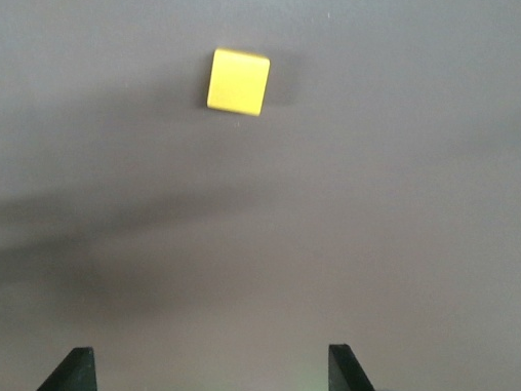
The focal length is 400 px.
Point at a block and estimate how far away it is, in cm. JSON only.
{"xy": [238, 81], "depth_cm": 36.7}
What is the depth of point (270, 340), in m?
0.547
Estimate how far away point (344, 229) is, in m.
0.474
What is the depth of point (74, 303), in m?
0.518
